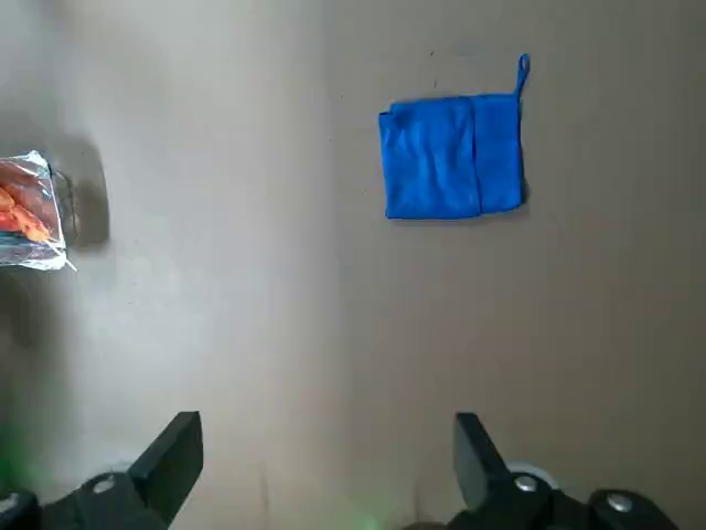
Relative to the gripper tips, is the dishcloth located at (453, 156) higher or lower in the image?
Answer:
The dishcloth located at (453, 156) is higher in the image.
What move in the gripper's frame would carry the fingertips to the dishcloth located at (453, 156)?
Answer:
Move 13.1cm right, 14.8cm up and 39.6cm forward.
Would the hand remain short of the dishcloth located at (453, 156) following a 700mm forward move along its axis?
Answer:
no
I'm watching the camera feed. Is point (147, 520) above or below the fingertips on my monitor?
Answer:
Point (147, 520) appears below the fingertips in the photo.
